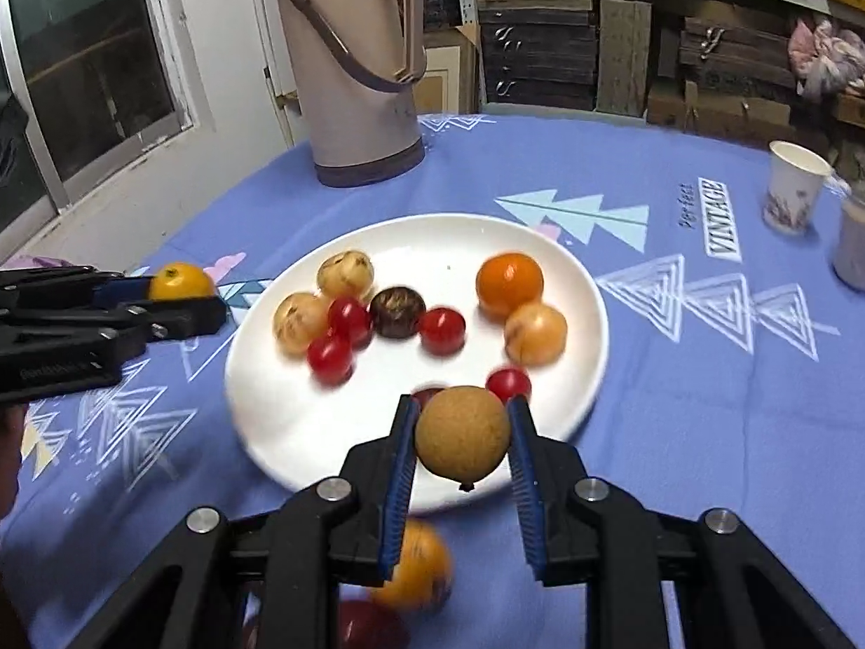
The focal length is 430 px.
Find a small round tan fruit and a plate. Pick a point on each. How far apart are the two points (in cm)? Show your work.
Small round tan fruit: at (462, 434), depth: about 10.1 cm
Plate: at (256, 401), depth: about 25.8 cm
Offset in the image plane: about 14.0 cm
Depth offset = 25.8 - 10.1 = 15.7 cm
Distance = sqrt(offset in the image plane^2 + depth offset^2) = sqrt(14.0^2 + 15.7^2) = 21.0 cm
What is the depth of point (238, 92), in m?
1.266
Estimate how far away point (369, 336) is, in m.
0.311
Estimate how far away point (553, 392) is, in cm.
25.1
